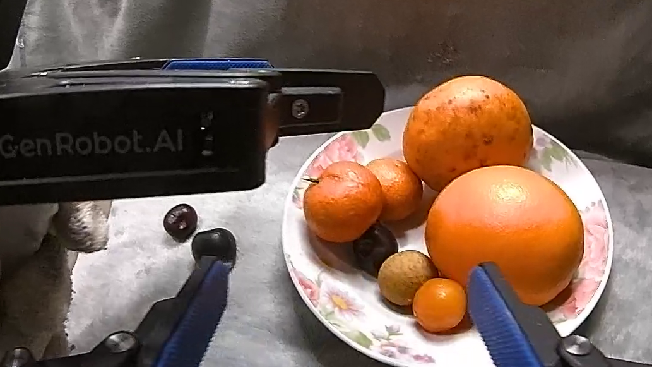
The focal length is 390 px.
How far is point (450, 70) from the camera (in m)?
0.261
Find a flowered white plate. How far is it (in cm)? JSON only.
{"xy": [475, 359], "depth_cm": 13.8}
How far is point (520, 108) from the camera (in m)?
0.185
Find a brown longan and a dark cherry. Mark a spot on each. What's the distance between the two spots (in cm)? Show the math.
Brown longan: pixel (406, 278), depth ≈ 17.3 cm
Dark cherry: pixel (375, 248), depth ≈ 19.2 cm
Offset across the image ≈ 1.6 cm
Depth offset = 19.2 − 17.3 = 1.9 cm
Total distance = √(offset across the image² + depth offset²) = √(1.6² + 1.9²) = 2.5 cm
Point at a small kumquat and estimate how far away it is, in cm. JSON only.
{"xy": [440, 303], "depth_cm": 15.2}
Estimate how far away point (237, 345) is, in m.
0.178
